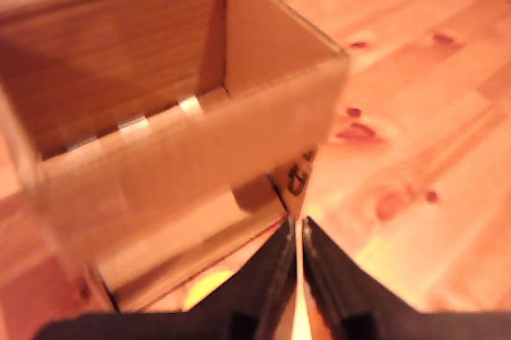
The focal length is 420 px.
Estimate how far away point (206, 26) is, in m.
0.272
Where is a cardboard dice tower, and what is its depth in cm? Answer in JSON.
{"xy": [149, 92], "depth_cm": 28.4}
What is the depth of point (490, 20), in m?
0.542
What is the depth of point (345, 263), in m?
0.096
